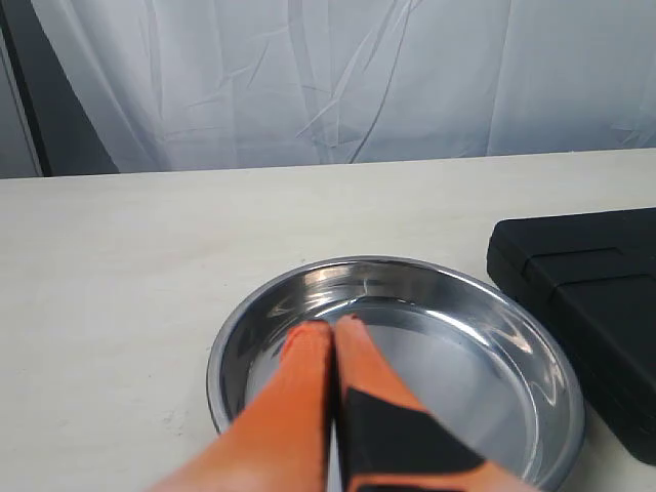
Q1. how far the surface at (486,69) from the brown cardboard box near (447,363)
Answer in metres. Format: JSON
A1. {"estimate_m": null}

Q2. Could you check if the surface at (174,23) is closer to the camera than 1.5 m? Format: JSON
A2. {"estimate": true}

Q3. the case vs the surface at (294,237), which is further away
Format: JSON
A3. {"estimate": "surface at (294,237)"}

